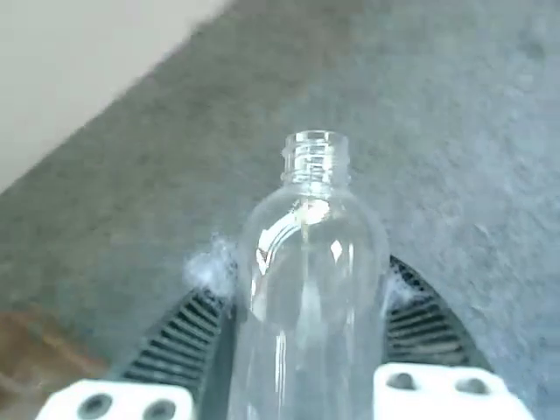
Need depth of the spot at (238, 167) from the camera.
31 centimetres
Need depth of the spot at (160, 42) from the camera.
34 centimetres
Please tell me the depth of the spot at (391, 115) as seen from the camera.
30 centimetres
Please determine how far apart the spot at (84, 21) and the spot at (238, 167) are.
15 centimetres
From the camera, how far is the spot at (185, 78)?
34 centimetres
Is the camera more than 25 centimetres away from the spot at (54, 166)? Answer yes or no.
Yes
